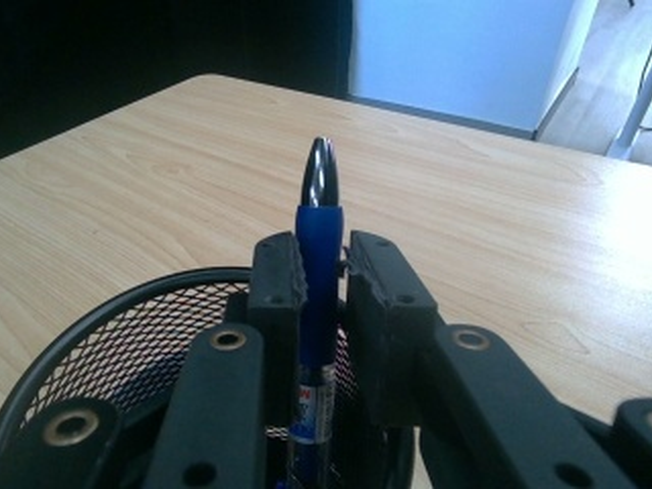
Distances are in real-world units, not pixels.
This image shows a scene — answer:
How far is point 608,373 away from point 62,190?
0.39 meters

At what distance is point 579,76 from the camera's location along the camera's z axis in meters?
2.25

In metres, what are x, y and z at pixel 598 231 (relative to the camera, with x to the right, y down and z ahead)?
(0.176, -0.009, 0.304)

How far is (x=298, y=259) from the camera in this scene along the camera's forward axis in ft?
0.30

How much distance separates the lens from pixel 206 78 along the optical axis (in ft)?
1.82

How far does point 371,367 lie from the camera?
0.08 meters

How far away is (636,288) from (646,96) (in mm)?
1581

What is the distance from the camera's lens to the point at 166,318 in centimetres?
12.4

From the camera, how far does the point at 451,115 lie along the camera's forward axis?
178.2cm

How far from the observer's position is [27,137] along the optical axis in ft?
3.17

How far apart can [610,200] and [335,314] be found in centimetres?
30.9

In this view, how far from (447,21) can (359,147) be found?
1.45m

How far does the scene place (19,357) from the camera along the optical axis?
0.717 ft

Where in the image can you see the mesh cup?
(88,327)

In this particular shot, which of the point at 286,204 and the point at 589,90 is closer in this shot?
the point at 286,204

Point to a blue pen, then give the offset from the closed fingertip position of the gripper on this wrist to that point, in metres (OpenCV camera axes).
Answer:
(320, 235), offset (0.001, -0.008, -0.013)

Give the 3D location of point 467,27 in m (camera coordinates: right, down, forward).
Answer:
(0.487, -0.754, 1.582)

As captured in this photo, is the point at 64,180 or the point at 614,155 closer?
the point at 64,180

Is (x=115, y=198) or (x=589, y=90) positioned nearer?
(x=115, y=198)
